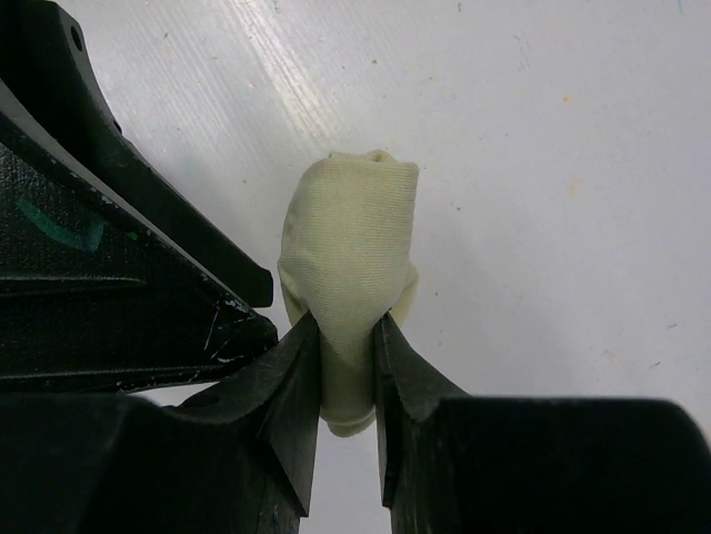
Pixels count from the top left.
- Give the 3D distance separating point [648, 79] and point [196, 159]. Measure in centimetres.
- about 35.4 centimetres
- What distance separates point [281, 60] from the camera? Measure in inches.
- about 11.9 inches
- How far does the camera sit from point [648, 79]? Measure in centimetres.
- about 34.4 centimetres
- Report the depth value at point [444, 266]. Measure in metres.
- about 0.338 metres
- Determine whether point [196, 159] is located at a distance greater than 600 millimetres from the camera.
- no
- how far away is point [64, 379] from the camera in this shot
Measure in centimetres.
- about 9.6 centimetres
